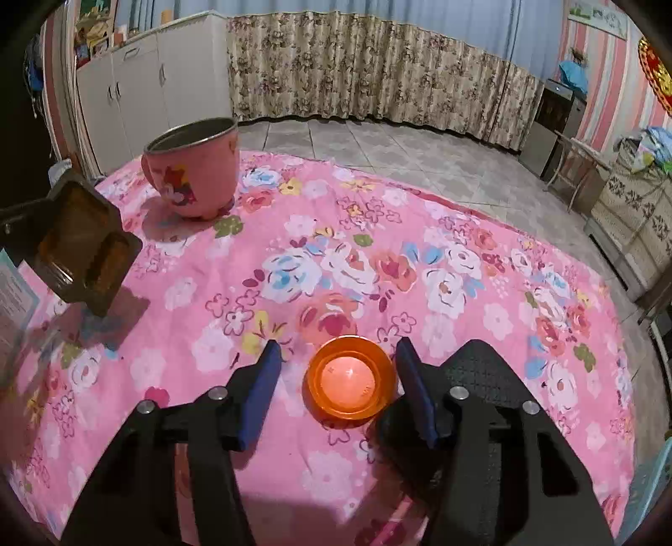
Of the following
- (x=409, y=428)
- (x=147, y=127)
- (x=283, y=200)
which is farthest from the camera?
(x=147, y=127)

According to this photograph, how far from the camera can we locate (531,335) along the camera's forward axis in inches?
5.43

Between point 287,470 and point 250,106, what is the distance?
2186 millimetres

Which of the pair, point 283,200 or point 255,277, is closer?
point 255,277

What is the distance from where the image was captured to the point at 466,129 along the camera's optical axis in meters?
1.968

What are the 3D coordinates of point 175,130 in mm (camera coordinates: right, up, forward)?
(-144, 129, 170)

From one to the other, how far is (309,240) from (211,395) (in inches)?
4.94

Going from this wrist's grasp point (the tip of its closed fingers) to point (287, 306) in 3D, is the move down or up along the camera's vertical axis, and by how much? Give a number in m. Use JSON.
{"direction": "up", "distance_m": 0.019}

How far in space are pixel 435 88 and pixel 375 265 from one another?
233.9 cm

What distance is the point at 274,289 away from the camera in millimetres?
149

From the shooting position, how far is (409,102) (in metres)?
1.784

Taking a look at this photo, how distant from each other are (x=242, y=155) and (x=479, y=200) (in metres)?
1.340

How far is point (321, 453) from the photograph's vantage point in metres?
0.094

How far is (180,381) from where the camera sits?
0.351 ft

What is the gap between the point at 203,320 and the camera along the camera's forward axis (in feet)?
0.432

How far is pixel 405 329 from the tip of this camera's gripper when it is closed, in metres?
0.038

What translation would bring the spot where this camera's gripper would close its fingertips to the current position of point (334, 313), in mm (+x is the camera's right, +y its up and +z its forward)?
(-2, 16, 11)

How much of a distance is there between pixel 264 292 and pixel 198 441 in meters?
0.103

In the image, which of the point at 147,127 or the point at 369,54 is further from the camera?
the point at 369,54

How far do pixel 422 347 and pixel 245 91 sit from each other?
2.128 metres

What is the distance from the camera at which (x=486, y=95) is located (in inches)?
65.24

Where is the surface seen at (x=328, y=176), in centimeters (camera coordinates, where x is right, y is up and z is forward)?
(-0.9, 9.7, 24.0)

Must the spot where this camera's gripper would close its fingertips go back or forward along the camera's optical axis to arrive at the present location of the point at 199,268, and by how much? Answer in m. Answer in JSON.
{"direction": "forward", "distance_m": 0.027}

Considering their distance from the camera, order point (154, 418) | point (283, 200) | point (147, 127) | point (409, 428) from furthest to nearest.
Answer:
point (147, 127), point (283, 200), point (409, 428), point (154, 418)

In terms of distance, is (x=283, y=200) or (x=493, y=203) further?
(x=493, y=203)

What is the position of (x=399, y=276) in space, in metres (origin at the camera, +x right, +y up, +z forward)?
(0.039, -0.001, 0.162)

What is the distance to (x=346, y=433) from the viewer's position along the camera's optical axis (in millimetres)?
101
